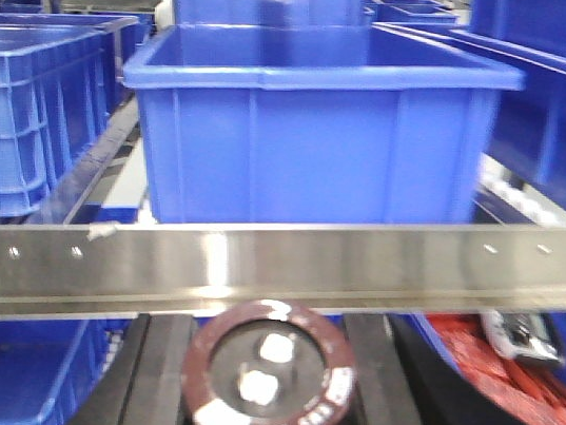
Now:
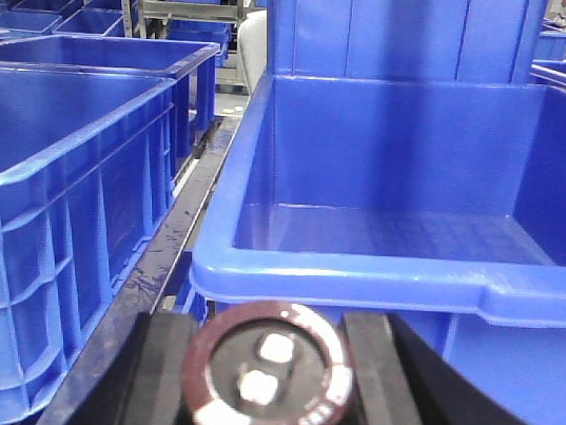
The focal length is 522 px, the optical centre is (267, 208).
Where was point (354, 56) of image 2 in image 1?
[236, 8]
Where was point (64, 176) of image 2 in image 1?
[39, 67]
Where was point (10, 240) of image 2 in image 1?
[14, 94]
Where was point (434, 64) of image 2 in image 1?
[294, 13]
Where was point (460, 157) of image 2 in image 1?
hidden
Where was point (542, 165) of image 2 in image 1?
hidden
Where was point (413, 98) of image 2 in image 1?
[281, 38]
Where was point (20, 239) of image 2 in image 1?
[17, 100]
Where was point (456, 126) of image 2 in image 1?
[313, 57]
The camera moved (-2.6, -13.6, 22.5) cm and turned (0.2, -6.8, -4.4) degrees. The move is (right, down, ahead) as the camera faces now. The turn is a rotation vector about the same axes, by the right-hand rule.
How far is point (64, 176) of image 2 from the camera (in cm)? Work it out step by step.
In image 1: (39, 67)
Lens distortion: small
Corrected for the turn = (39, 67) rotated by (-0.2, 6.8, 4.4) degrees = (120, 61)
Disparity in y = 61 - 176 = -115 px
Pixels from centre = 61 - 208 = -147 px
Depth = (focal length * move down - pixels from centre * move ahead) / disparity = (522 * (-13.6) - (-147) * 22.5) / (-115) = (-7099.2 - (-3307.5)) / (-115) = -3791.7 / (-115) = 33.0 cm
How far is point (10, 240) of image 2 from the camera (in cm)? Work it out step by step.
In image 1: (14, 94)
Lens distortion: small
Corrected for the turn = (14, 94) rotated by (-0.2, 6.8, 4.4) degrees = (96, 85)
Disparity in y = 85 - 240 = -155 px
Pixels from centre = 85 - 208 = -123 px
Depth = (focal length * move down - pixels from centre * move ahead) / disparity = (522 * (-13.6) - (-123) * 22.5) / (-155) = (-7099.2 - (-2767.5)) / (-155) = -4331.7 / (-155) = 27.9 cm
